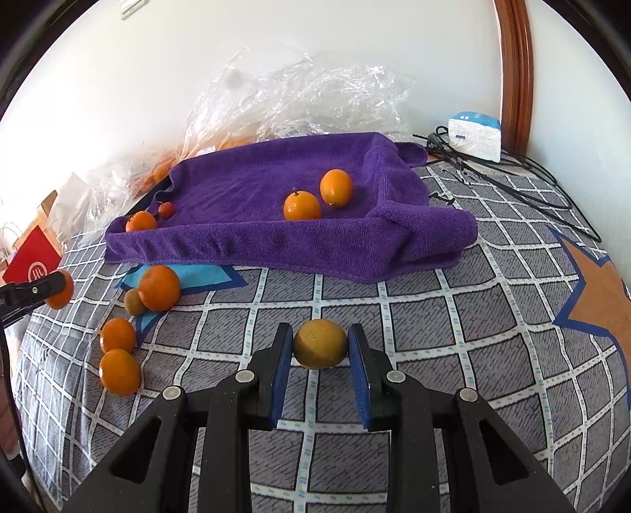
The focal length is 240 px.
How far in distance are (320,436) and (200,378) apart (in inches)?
3.16

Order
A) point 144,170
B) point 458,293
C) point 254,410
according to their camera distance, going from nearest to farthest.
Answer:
point 254,410 → point 458,293 → point 144,170

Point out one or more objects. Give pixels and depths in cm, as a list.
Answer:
- small yellow-green fruit (321, 344): 10.8 cm
- white box (475, 136): 27.3 cm
- small greenish fruit (134, 302): 16.1 cm

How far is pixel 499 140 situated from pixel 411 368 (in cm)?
35.2

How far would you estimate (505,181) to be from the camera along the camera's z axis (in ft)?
0.790

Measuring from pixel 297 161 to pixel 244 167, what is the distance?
0.273 feet

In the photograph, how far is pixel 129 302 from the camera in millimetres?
160

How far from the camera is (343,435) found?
0.320 ft

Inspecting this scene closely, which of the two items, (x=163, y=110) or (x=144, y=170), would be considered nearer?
(x=144, y=170)

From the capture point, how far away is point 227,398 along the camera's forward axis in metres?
0.064

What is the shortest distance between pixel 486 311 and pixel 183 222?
30.5cm

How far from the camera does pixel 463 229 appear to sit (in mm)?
130

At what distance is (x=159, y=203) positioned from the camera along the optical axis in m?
0.283

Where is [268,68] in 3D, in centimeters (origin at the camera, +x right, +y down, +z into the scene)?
(-10.0, -38.2, 34.2)

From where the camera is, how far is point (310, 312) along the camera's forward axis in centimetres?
15.1

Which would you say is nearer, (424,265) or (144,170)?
(424,265)

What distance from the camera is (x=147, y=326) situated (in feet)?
0.527

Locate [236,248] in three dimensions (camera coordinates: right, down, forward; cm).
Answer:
(-6.5, -1.5, 18.0)
